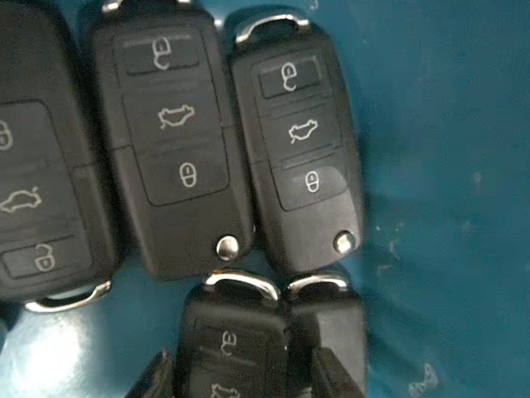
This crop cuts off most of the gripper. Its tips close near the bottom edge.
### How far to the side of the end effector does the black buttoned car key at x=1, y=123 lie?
left: 0.052 m

